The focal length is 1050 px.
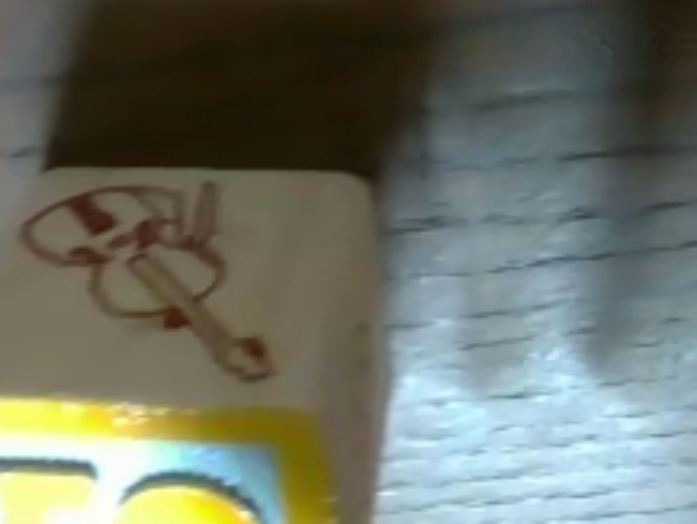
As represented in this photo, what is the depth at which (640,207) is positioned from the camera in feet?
0.296

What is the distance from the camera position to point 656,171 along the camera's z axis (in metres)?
0.088

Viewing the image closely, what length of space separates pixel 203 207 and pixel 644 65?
3.8 cm

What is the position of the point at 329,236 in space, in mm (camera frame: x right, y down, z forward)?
(-1, -2, 85)

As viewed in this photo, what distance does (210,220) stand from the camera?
0.087 m

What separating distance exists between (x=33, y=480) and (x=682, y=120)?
0.188ft

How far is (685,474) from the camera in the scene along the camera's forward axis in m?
0.108

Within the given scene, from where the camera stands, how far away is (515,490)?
0.370ft

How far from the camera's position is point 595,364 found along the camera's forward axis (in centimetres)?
10.1

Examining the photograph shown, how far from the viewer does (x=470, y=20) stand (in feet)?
0.273

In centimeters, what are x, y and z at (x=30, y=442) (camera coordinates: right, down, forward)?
(-2.1, 1.2, 7.4)

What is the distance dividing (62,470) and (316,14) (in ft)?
0.129

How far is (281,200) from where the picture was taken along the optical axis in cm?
8.9

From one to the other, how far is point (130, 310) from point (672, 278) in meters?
0.048

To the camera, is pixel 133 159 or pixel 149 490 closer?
pixel 149 490

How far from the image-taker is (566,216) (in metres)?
0.092

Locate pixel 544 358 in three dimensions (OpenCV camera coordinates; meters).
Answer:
(0.020, 0.010, 0.102)

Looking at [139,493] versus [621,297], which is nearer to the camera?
[139,493]
